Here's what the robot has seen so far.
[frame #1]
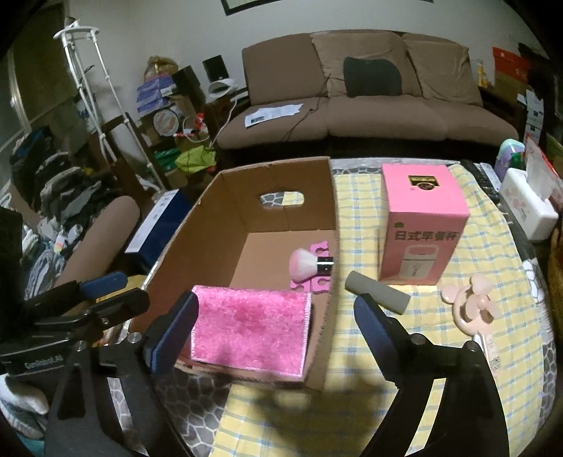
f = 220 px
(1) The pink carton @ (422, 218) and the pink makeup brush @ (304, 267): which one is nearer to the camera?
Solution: The pink carton
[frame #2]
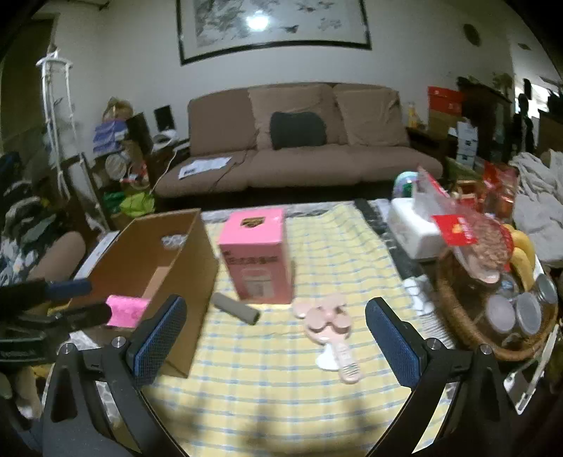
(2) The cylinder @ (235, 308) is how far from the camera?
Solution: 0.367 m
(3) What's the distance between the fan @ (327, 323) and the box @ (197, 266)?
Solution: 0.246 m
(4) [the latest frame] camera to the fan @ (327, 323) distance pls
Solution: 0.322 m
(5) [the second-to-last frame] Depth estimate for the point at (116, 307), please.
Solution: 0.103 m
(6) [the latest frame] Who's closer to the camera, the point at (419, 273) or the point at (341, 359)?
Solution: The point at (341, 359)
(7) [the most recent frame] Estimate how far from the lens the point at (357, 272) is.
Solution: 0.435 m
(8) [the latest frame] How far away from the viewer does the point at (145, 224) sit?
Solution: 0.435 m
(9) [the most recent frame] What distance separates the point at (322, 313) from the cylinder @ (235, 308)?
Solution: 0.152 m
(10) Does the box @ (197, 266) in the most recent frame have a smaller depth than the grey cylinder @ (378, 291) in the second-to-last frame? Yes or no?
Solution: No
